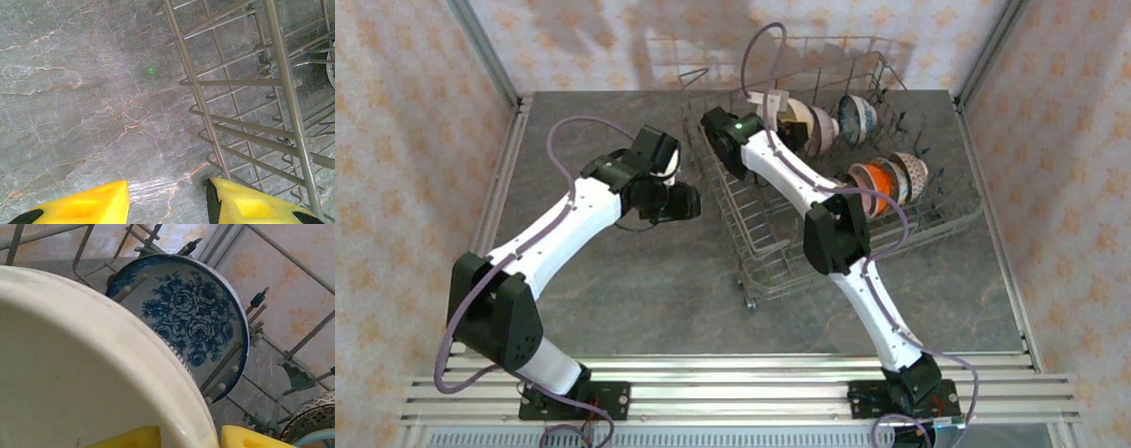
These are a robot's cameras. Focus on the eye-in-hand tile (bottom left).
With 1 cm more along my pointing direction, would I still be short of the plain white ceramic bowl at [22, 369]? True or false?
true
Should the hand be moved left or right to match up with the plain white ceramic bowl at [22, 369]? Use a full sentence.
To line up with the plain white ceramic bowl at [22, 369], the gripper must shift left.
